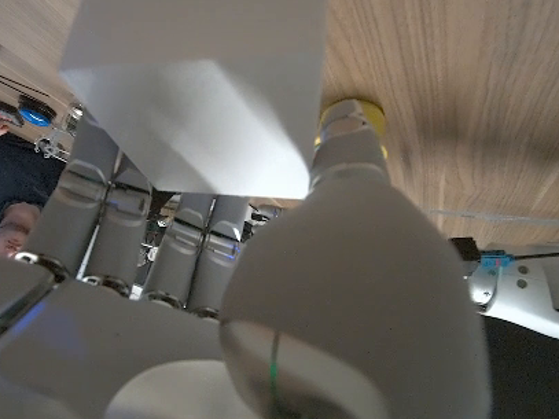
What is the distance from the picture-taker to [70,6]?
29.4cm

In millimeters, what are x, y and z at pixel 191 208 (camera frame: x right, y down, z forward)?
(-39, -1, 130)

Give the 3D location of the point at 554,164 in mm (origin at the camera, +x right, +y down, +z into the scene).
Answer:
(293, -44, 413)

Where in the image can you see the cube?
(199,77)

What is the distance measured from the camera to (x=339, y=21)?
0.28m

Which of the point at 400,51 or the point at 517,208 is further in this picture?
the point at 517,208

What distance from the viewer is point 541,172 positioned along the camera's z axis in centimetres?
43.3

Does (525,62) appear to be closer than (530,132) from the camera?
Yes

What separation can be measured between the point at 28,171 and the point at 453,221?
4.416 feet

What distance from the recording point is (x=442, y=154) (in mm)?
438

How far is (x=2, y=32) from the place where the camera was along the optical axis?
0.35 metres

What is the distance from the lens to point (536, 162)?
0.42m

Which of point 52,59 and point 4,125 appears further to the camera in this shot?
point 4,125

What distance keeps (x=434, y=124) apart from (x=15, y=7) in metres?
0.48

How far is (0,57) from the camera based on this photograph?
49.1cm

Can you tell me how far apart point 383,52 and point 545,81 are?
0.13m

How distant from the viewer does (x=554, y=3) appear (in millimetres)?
244

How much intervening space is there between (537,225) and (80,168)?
67.9 cm
